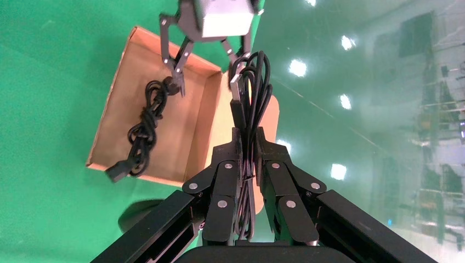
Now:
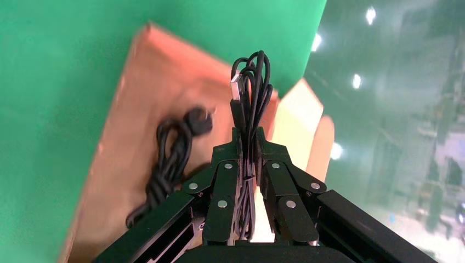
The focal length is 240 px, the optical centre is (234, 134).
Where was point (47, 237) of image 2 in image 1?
[84, 147]
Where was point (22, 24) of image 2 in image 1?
[76, 33]
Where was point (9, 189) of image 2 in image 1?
[66, 116]
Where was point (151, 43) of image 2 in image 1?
[143, 42]
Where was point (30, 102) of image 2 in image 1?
[78, 71]
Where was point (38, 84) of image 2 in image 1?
[82, 62]
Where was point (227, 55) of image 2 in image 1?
[192, 52]
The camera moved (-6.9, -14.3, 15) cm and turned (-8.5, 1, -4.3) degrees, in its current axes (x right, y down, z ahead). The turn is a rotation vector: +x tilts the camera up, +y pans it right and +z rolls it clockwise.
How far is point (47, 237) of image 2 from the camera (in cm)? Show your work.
In image 1: (84, 147)
Lens distortion: small
With the camera's turn undone = (84, 147) rotated by (8.5, -1, 4.3) degrees = (78, 100)
Shift in y = 100 - 237 = -137 px
Pixels from centre = 100 - 134 = -34 px
Depth = (focal length × move down - pixels from centre × move ahead) / shift = (240 × (-14.3) - (-34) × 15) / (-137) = (-3432 - (-510)) / (-137) = -2922 / (-137) = 21.3 cm
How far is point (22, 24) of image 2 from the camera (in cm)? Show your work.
In image 1: (76, 33)
Lens distortion: small
With the camera's turn undone = (76, 33) rotated by (8.5, -1, 4.3) degrees = (67, -27)
Shift in y = -27 - 24 = -51 px
Pixels from centre = -27 - 134 = -161 px
Depth = (focal length × move down - pixels from centre × move ahead) / shift = (240 × (-14.3) - (-161) × 15) / (-51) = (-3432 - (-2415)) / (-51) = -1017 / (-51) = 19.9 cm
